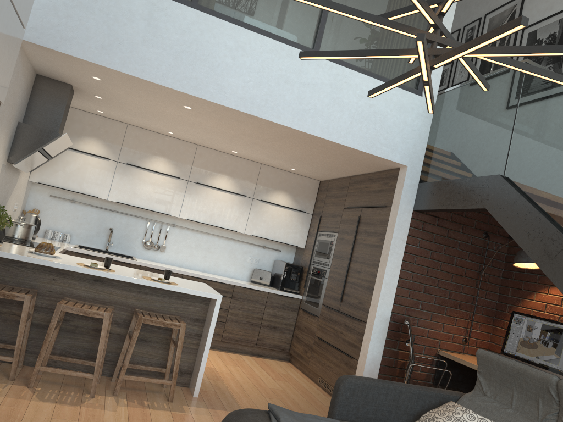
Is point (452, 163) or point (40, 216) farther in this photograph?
point (40, 216)

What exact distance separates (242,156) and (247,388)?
9.39ft

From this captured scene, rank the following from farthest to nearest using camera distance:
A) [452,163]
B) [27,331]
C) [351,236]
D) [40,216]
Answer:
[40,216] → [351,236] → [452,163] → [27,331]

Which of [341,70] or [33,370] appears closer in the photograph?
[33,370]

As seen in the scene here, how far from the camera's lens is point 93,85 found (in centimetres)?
447

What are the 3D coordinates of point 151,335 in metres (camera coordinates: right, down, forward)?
(-1.09, 1.05, 4.10)

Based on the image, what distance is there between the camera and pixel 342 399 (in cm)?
299

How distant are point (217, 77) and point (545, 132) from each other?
101 inches

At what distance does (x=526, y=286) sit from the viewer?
472cm

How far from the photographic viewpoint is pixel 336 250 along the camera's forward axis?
566cm

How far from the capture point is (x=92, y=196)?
18.7ft

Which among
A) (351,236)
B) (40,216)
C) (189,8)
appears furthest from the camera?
(40,216)

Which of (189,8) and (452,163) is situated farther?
(452,163)

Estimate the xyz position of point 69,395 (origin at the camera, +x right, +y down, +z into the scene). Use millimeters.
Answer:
(-1477, 1289, 3397)

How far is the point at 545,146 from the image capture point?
3443 millimetres

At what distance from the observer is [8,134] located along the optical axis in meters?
4.10

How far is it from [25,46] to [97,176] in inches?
84.4

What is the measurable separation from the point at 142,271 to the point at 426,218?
9.01 feet

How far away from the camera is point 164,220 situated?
6273 millimetres

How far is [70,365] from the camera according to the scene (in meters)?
3.90

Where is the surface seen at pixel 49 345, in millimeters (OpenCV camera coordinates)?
(-1752, 1017, 3687)

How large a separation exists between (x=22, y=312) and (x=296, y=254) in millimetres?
3913

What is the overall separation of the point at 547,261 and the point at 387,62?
2431mm
